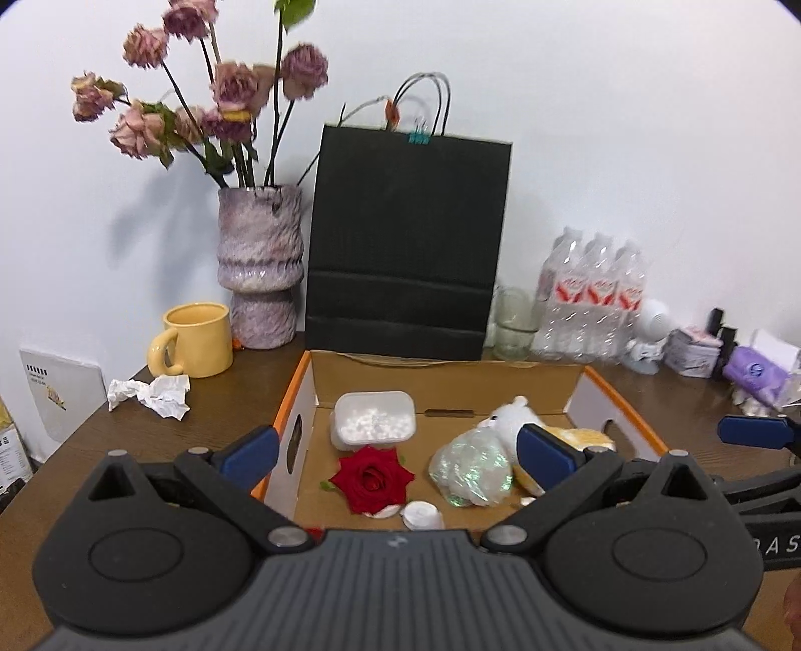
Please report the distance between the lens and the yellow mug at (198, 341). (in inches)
17.0 in
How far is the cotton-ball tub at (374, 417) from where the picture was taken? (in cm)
29.4 cm
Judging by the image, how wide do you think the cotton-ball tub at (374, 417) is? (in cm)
4.4 cm
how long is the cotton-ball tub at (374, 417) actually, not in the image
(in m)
0.069 m
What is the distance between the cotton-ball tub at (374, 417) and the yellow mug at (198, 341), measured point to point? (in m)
0.280 m
